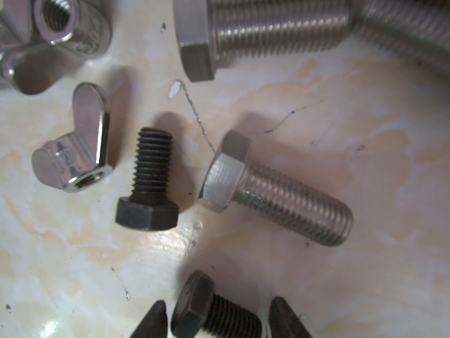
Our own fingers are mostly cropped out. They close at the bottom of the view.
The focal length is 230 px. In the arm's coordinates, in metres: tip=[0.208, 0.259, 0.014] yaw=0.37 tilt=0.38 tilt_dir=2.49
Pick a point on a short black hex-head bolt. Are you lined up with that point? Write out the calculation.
Short black hex-head bolt: pixel (218, 323)
Spot straight below the gripper: (222, 316)
Offset right in the image ≈ 0.000 m
Offset up in the image ≈ 0.000 m
Image right, in the arm's axes = (cos(yaw), sin(yaw)) = (cos(0.37), sin(0.37)) = (0.932, 0.362)
Image up, in the arm's axes = (-sin(yaw), cos(yaw)) = (-0.362, 0.932)
Move = offset right × image right + offset up × image up = 0.000 × (0.932, 0.362) + 0.000 × (-0.362, 0.932) = (0.000, 0.000) m
New position = tip + move = (0.208, 0.259) + (0.000, 0.000) = (0.208, 0.259) m
Length of the move = √(0.000² + 0.000²) = 0.000 m
Lined up (within 0.02 m)? 0.000 < 0.02, so yes
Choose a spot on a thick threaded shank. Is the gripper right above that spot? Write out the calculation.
Thick threaded shank: pixel (278, 199)
Spot straight below the gripper: (222, 316)
Offset right in the image ≈ 0.020 m
Offset up in the image ≈ 0.050 m
Image right, in the arm's axes = (cos(yaw), sin(yaw)) = (cos(0.37), sin(0.37)) = (0.932, 0.362)
Image up, in the arm's axes = (-sin(yaw), cos(yaw)) = (-0.362, 0.932)
Move = offset right × image right + offset up × image up = 0.020 × (0.932, 0.362) + 0.050 × (-0.362, 0.932) = (0.001, 0.054) m
New position = tip + move = (0.208, 0.259) + (0.001, 0.054) = (0.209, 0.313) m
Length of the move = √(0.001² + 0.054²) = 0.054 m
Lined up (within 0.02 m)? 0.054 ≥ 0.02, so no
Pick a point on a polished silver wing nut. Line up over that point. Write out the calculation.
Polished silver wing nut: pixel (74, 157)
Spot straight below the gripper: (222, 316)
Offset right in the image ≈ -0.053 m
Offset up in the image ≈ 0.061 m
Image right, in the arm's axes = (cos(yaw), sin(yaw)) = (cos(0.37), sin(0.37)) = (0.932, 0.362)
Image up, in the arm's axes = (-sin(yaw), cos(yaw)) = (-0.362, 0.932)
Move = offset right × image right + offset up × image up = -0.053 × (0.932, 0.362) + 0.061 × (-0.362, 0.932) = (-0.071, 0.038) m
New position = tip + move = (0.208, 0.259) + (-0.071, 0.038) = (0.137, 0.297) m
Length of the move = √((-0.071)² + 0.038²) = 0.081 m
Lined up already (within 0.02 m)? 0.081 ≥ 0.02, so no
